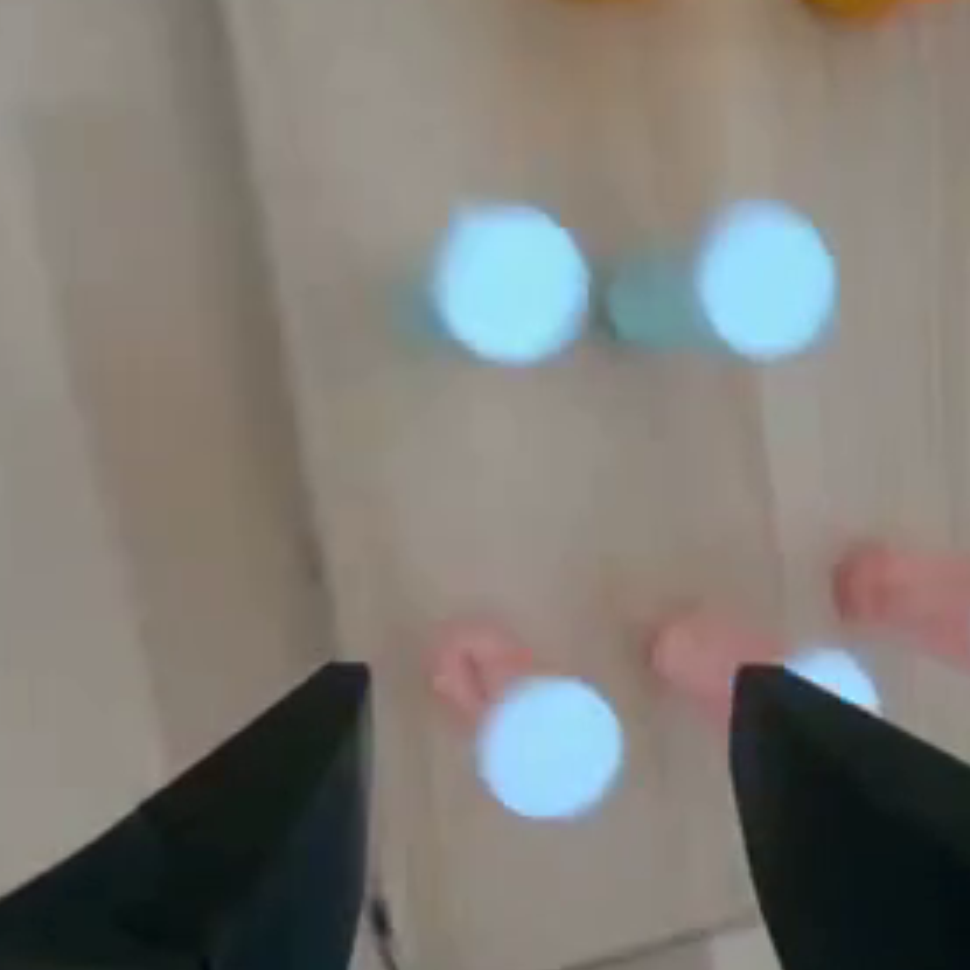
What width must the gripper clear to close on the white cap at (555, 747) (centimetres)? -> around 3 centimetres
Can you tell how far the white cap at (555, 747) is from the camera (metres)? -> around 0.21 metres
